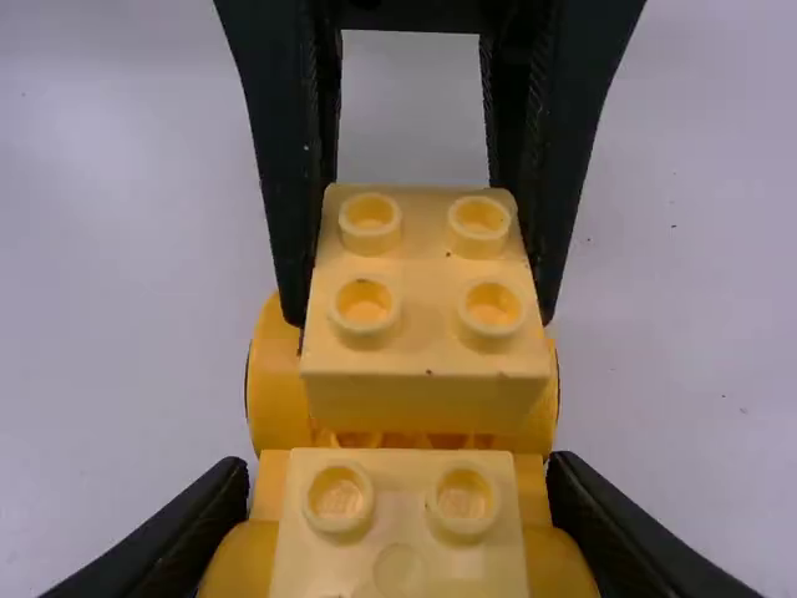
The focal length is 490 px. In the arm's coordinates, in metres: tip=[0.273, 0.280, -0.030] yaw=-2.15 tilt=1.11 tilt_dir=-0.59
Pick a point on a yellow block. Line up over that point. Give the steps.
Yellow block: at (425, 339)
Spot straight below the gripper: (403, 483)
Gap right in the picture ≈ 0.003 m
Gap up in the picture ≈ 0.005 m
Picture right, in the arm's axes = (cos(yaw), sin(yaw)) = (cos(-2.15), sin(-2.15)) = (-0.547, -0.837)
Picture up, in the arm's axes = (-sin(yaw), cos(yaw)) = (0.837, -0.547)
Move = gap right × picture right + gap up × picture up = 0.003 × (-0.547, -0.837) + 0.005 × (0.837, -0.547) = (0.003, -0.005) m
Target = tip + move = (0.273, 0.280) + (0.003, -0.005) = (0.276, 0.275) m
Distance to move = √(0.003² + (-0.005)²) = 0.006 m
Already lined up (within 0.02 m)? 0.006 < 0.02, so yes
